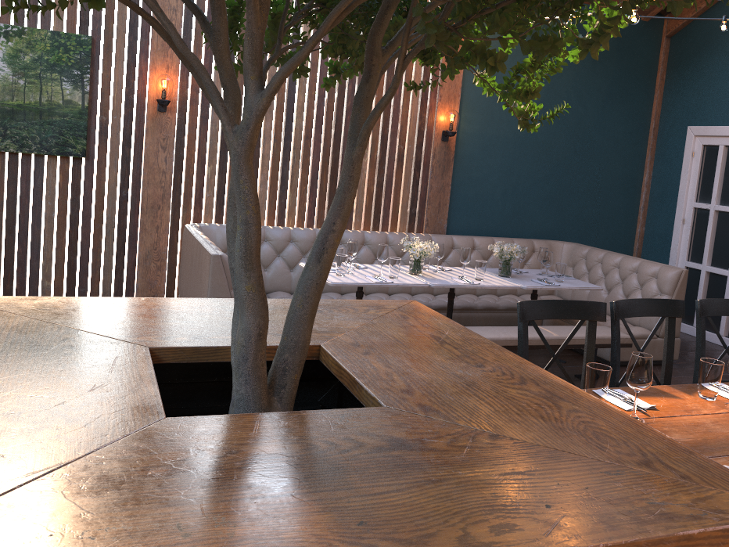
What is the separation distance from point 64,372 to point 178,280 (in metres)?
4.58

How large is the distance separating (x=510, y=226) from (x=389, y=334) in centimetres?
529

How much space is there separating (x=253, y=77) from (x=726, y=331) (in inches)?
269

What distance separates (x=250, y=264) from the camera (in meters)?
1.68

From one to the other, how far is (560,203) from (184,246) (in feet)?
13.6

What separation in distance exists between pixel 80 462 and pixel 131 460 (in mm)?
89

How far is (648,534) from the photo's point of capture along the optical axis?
4.05 feet

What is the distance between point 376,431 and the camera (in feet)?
5.10

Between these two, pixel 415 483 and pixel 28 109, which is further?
pixel 28 109

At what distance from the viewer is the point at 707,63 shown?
7.19 m

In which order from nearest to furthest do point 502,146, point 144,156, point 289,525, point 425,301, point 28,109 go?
point 289,525
point 28,109
point 144,156
point 425,301
point 502,146

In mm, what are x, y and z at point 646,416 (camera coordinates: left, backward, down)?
(-1046, -2623, 528)

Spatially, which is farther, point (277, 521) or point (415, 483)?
point (415, 483)

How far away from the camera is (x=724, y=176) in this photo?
23.2 feet

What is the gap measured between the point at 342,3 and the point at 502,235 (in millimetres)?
6179

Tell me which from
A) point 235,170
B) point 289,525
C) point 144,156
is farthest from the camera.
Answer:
point 144,156

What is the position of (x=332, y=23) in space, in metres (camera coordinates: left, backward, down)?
(0.07, -1.46, -0.54)

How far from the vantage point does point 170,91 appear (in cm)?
569

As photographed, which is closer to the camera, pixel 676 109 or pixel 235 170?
pixel 235 170

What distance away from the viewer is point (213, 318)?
7.76 feet

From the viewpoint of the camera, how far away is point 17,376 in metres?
1.67

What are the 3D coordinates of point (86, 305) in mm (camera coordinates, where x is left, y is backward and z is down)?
(953, -2376, 109)

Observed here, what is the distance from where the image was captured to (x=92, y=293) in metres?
5.96
